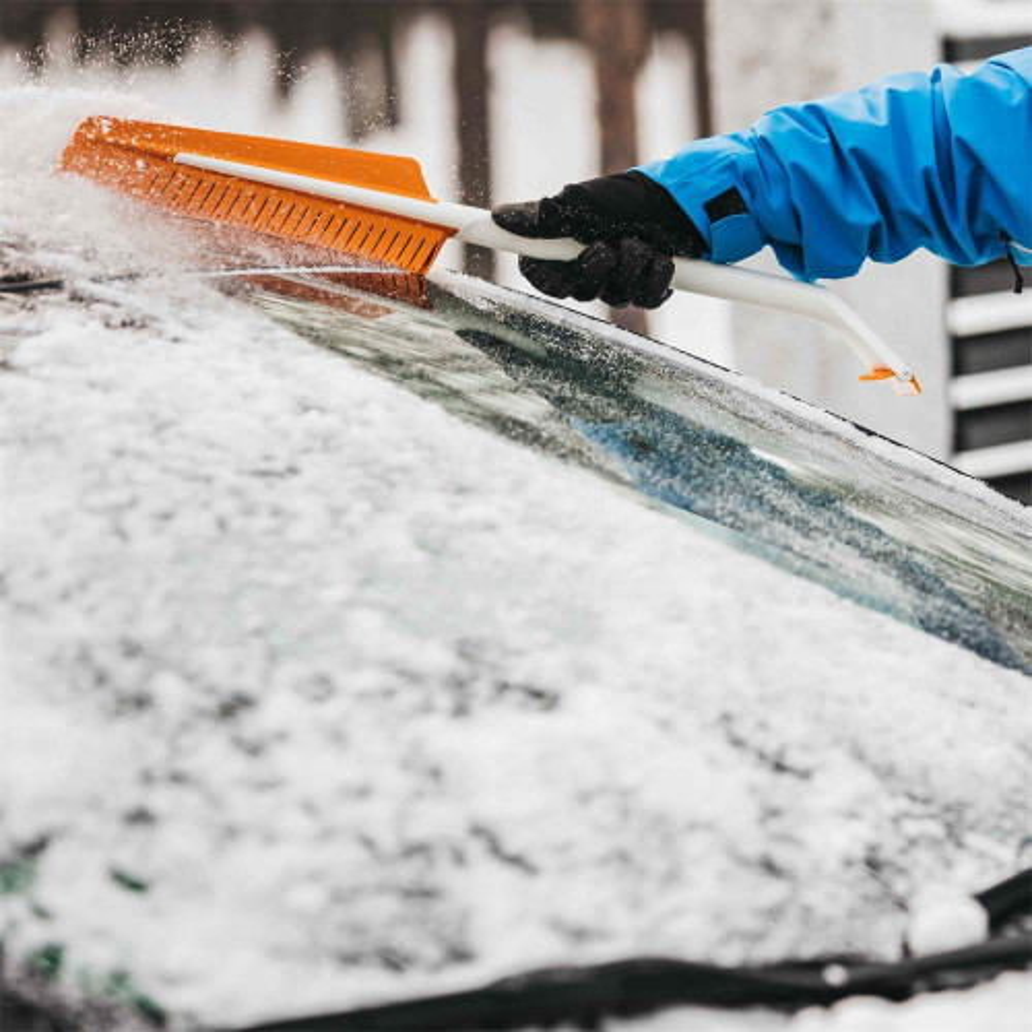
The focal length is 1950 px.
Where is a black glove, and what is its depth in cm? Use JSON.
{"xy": [609, 236], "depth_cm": 141.3}
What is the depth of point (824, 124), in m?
1.501
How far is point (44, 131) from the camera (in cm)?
138.1
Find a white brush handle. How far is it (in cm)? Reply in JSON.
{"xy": [566, 248], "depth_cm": 139.9}
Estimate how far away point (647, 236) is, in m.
1.441
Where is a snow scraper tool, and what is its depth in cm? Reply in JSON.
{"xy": [382, 211], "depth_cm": 134.1}
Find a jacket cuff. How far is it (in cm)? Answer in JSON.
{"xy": [713, 199], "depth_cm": 146.8}
